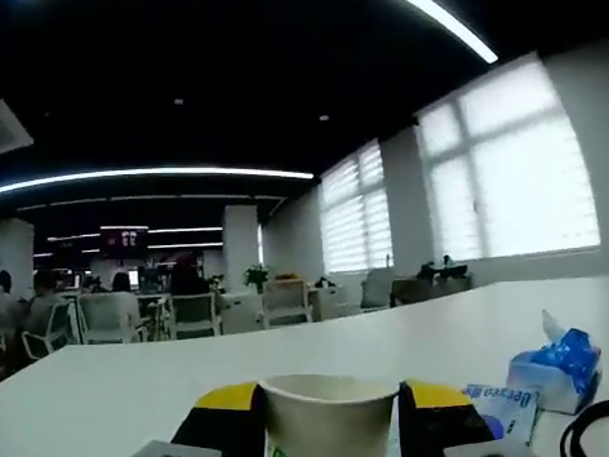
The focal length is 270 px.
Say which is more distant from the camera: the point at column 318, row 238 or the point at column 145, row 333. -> point at column 318, row 238
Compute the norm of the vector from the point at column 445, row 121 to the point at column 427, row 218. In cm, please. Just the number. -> 111
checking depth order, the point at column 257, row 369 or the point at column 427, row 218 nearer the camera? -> point at column 257, row 369
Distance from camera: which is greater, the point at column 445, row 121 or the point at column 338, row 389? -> point at column 445, row 121
